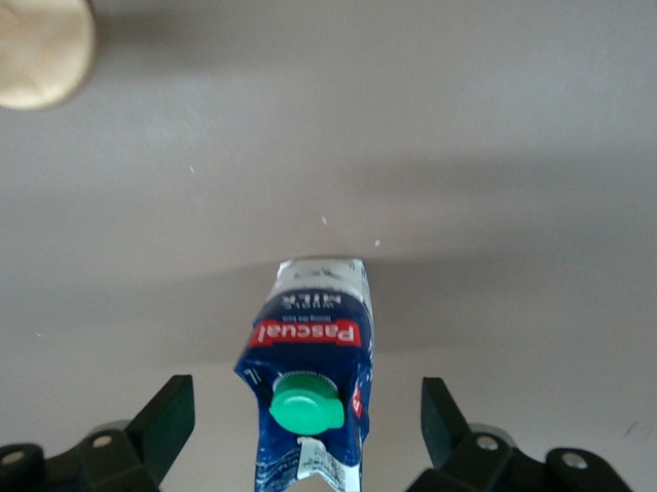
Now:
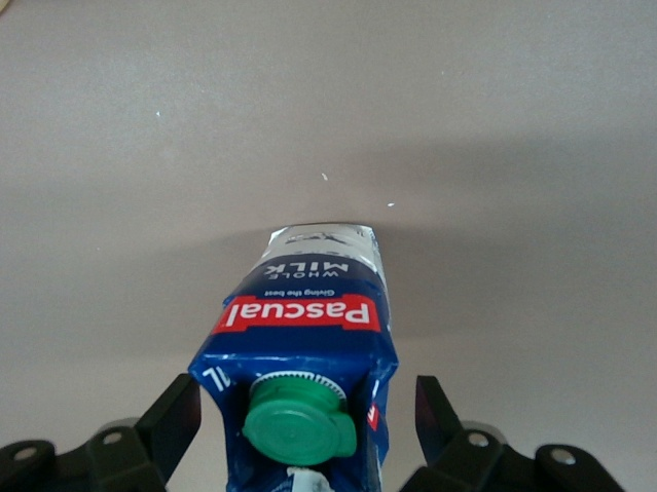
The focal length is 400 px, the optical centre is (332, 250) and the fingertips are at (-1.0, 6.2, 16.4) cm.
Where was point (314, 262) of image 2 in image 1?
[316, 294]
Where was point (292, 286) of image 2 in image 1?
[301, 313]
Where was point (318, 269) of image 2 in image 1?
[319, 301]
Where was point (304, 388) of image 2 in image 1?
[310, 382]
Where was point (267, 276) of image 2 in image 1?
[284, 306]
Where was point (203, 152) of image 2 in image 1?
[225, 198]
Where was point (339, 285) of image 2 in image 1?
[334, 312]
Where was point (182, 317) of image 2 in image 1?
[204, 332]
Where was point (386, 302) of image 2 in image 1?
[368, 324]
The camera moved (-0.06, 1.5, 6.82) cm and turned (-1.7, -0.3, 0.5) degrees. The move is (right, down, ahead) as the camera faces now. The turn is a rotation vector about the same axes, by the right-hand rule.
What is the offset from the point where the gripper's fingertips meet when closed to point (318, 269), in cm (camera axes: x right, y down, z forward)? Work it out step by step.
Same point in image 1: (319, 301)
Lens distortion: small
Without the rotation = (319, 301) rotated by (1.7, 0.3, -0.5) degrees = (322, 289)
Shift in y = 289 - 269 = 20 px
Pixels from centre = 289 - 250 = 39 px
Depth = (focal length × move down - pixels from centre × move ahead) / shift = (400 × 1.5 - 39 × 6.82) / 20 = (600 - 265.98) / 20 = 334.02 / 20 = 16.7 cm
Right of the camera = (x - centre x) × depth / focal length = (318 - 332) × 16.7 / 400 = -0.6 cm
Down from the camera = (y - centre y) × depth / focal length = (269 - 250) × 16.7 / 400 = 0.8 cm
From the fingertips = (right, down, depth) - fingertips = (-0.6, 0.8, 16.7) - (-1.0, 6.2, 16.4) = (0.4, -5.4, 0.3) cm
Between the fingers? no
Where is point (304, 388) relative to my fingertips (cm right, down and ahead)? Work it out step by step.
Same point in image 1: (310, 382)
Lens distortion: small
Without the rotation = (310, 382) rotated by (1.7, 0.3, -0.5) degrees = (313, 369)
Shift in y = 369 - 388 = -19 px
Pixels from centre = 369 - 250 = 119 px
Depth = (focal length × move down - pixels from centre × move ahead) / shift = (400 × 1.5 - 119 × 6.82) / (-19) = (600 - 811.58) / (-19) = -211.58 / (-19) = 11.1 cm
Right of the camera = (x - centre x) × depth / focal length = (304 - 332) × 11.1 / 400 = -0.8 cm
Down from the camera = (y - centre y) × depth / focal length = (388 - 250) × 11.1 / 400 = 3.8 cm
From the fingertips = (right, down, depth) - fingertips = (-0.8, 3.8, 11.1) - (-1.0, 6.2, 16.4) = (0.2, -2.4, -5.3) cm
Between the fingers? no
